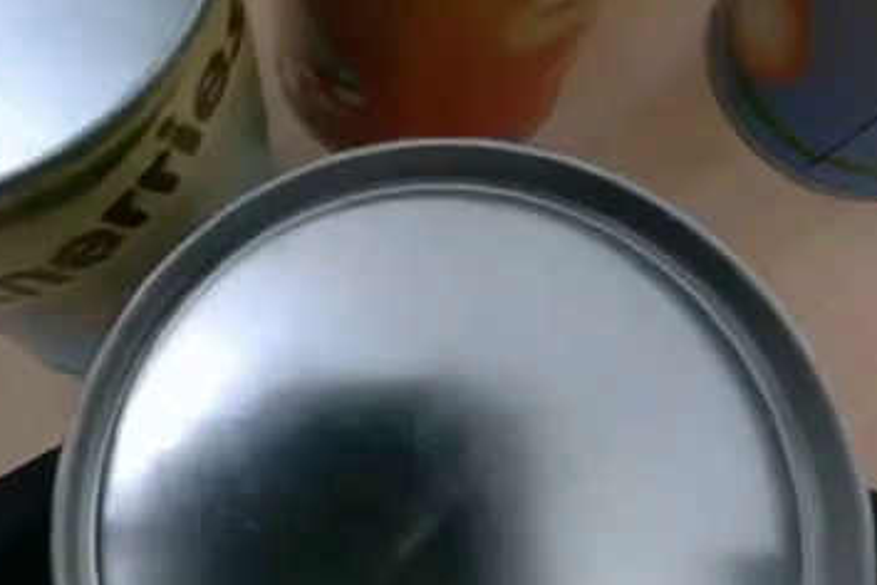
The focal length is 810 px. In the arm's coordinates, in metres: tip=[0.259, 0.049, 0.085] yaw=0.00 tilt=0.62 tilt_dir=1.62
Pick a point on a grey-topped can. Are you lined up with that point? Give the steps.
Grey-topped can: pixel (464, 501)
Going straight down, the gripper lands at: (410, 446)
Error right in the picture ~ 0.003 m
Error up in the picture ~ -0.008 m
Picture right, in the arm's axes = (cos(yaw), sin(yaw)) = (cos(0.00), sin(0.00)) = (1.000, 0.000)
Picture up, in the arm's axes = (-sin(yaw), cos(yaw)) = (0.000, 1.000)
Move = error right * picture right + error up * picture up = 0.003 * (1.000, 0.000) + (-0.008) * (0.000, 1.000) = (0.003, -0.008) m
Goal = tip + move = (0.259, 0.049) + (0.003, -0.008) = (0.262, 0.041) m
Distance to move = sqrt(0.003**2 + (-0.008)**2) = 0.009 m
Lined up (within 0.02 m)? 0.009 < 0.02, so yes
